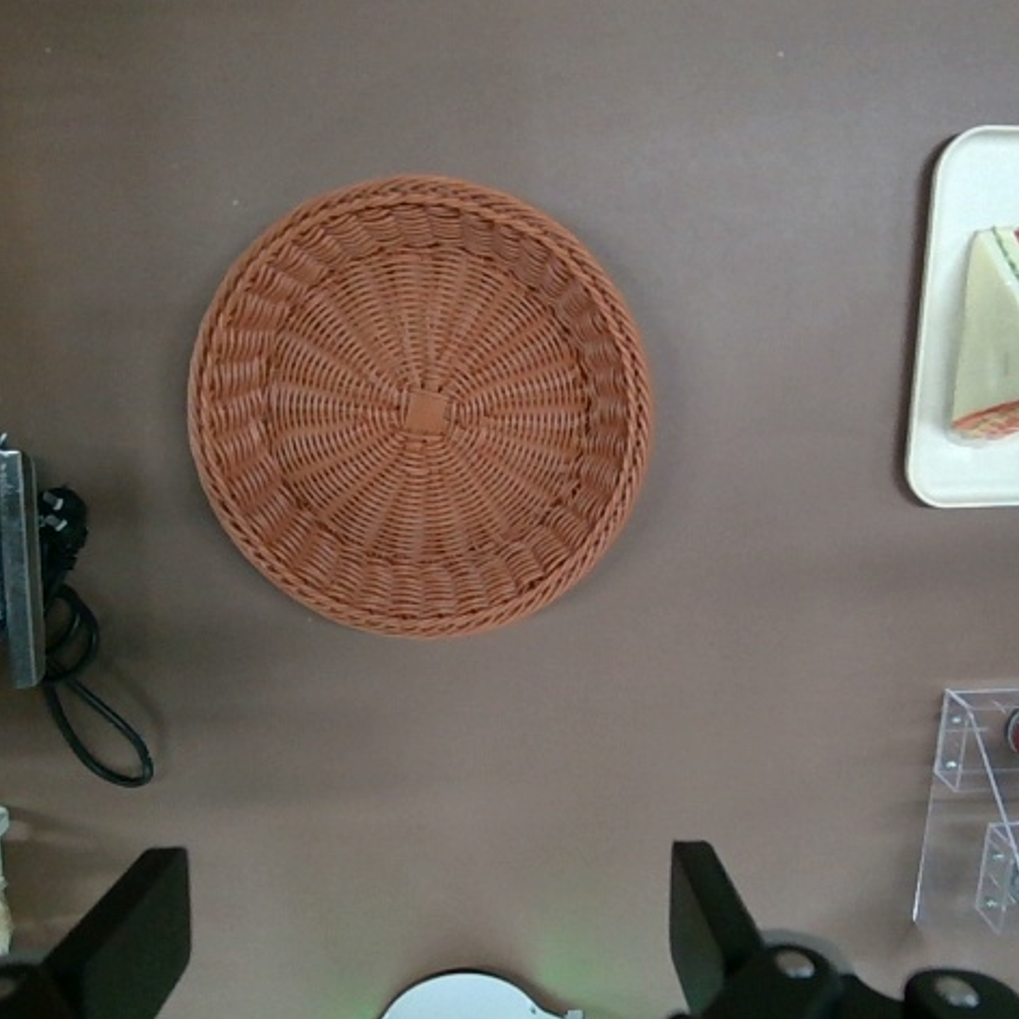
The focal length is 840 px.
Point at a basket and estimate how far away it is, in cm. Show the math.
Location: (422, 376)
Endpoints: (188, 406), (650, 406)
Apparent size = 650 - 188 = 462 px
True size ≈ 29.2 cm
Distance from the camera = focal length * true size / apparent size = 840 * 29.2 / 462 = 53.1 cm
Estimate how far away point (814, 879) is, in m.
0.71
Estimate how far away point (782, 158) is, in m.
0.56
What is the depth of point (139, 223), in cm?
54.0
